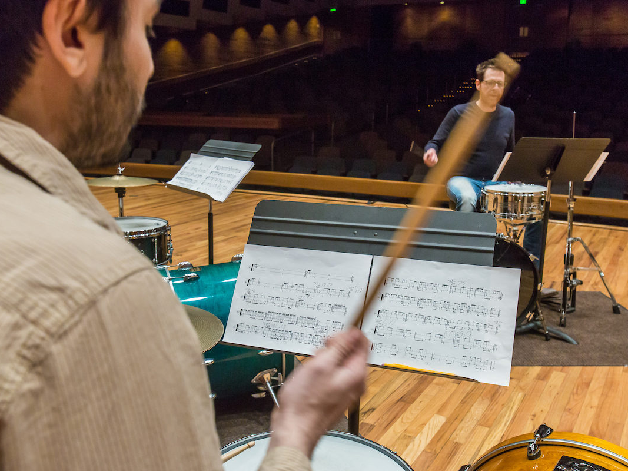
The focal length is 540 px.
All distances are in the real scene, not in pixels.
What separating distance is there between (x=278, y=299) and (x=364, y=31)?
9.00m

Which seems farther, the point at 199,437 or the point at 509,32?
the point at 509,32

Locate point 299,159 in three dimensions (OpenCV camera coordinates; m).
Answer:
(-0.19, -1.03, 7.39)

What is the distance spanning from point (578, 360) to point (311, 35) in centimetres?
799

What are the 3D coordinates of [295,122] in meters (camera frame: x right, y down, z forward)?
(-0.28, -1.68, 8.08)

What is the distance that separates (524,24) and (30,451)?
973 cm

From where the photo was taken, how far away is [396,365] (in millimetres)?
1222

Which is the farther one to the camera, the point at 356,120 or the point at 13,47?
the point at 356,120

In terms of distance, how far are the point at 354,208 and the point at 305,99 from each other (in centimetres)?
738

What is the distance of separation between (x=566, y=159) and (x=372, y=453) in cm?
224

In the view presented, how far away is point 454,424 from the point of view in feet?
7.08

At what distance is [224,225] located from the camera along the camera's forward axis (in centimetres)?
531

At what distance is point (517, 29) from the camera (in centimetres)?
879

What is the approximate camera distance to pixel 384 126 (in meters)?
7.92

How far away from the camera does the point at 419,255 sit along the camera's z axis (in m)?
1.28

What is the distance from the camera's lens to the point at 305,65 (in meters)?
9.17

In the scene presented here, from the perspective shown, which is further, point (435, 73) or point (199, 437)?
point (435, 73)

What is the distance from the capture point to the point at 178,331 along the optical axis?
14.7 inches

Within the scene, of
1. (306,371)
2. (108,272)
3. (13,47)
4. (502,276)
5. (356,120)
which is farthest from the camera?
(356,120)

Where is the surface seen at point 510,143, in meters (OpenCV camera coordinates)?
(1.31, -0.61, 3.64)

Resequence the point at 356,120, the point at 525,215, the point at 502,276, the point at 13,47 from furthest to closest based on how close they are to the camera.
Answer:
the point at 356,120
the point at 525,215
the point at 502,276
the point at 13,47

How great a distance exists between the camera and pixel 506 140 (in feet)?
11.7

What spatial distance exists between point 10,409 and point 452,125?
11.7 feet
